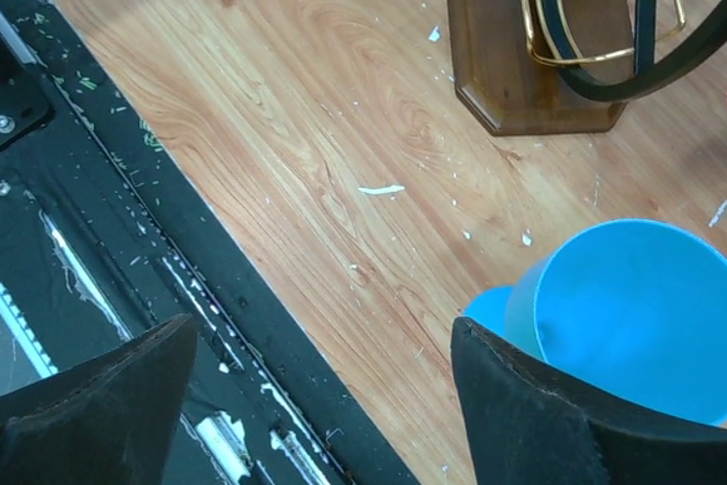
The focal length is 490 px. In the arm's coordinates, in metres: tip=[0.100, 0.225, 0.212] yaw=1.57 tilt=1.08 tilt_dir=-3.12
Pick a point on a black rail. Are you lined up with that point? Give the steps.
Black rail: at (95, 218)
Where the gripper would land if lowered straight down: (339, 351)
Error right in the image ≈ -0.186 m
Error up in the image ≈ 0.099 m
Image right, in the arm's axes = (cos(yaw), sin(yaw)) = (cos(1.57), sin(1.57)) = (0.001, 1.000)
Image up, in the arm's axes = (-sin(yaw), cos(yaw)) = (-1.000, 0.001)
Move = error right × image right + error up × image up = -0.186 × (0.001, 1.000) + 0.099 × (-1.000, 0.001) = (-0.099, -0.186) m
Goal = tip + move = (0.100, 0.225) + (-0.099, -0.186) = (0.001, 0.039) m
Distance to move = √((-0.099)² + (-0.186)²) = 0.211 m
Lined up (within 0.02 m)? 0.211 ≥ 0.02, so no
